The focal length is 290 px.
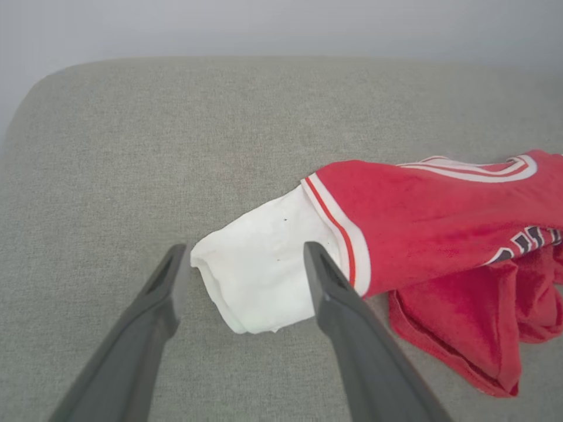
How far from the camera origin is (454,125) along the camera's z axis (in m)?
0.335

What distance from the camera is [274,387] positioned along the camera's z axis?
20.3 centimetres

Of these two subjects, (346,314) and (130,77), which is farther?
(130,77)

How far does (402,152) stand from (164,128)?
24.6cm

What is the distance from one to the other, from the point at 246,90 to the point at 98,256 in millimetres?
235

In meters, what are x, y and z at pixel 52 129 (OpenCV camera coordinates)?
(-0.236, -0.084, 0.269)

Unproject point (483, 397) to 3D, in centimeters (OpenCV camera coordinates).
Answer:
(14.6, 13.5, 21.9)

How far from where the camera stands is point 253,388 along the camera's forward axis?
20.1cm

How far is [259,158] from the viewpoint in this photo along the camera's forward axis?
0.937ft

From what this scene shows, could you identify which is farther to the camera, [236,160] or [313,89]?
[313,89]

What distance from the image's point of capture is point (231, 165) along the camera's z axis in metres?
0.277

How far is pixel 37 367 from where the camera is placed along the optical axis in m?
0.183

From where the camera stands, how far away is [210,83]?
12.77 inches

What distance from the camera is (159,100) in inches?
11.89

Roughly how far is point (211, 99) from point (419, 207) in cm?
23.6

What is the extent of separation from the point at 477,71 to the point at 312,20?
253mm

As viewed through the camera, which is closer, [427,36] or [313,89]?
[313,89]
